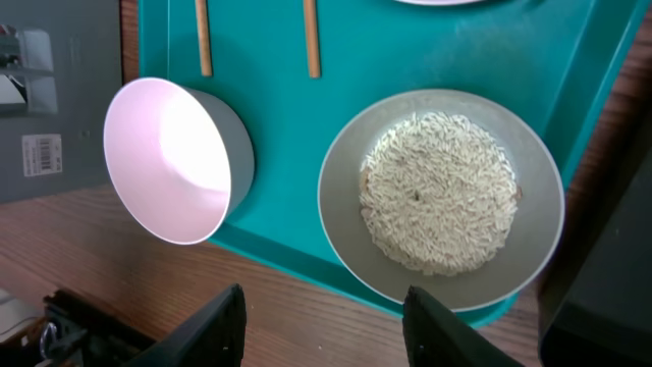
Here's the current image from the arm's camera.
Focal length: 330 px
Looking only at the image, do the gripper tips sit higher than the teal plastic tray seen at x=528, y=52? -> No.
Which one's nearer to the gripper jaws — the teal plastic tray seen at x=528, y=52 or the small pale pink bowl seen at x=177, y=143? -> I'd say the teal plastic tray.
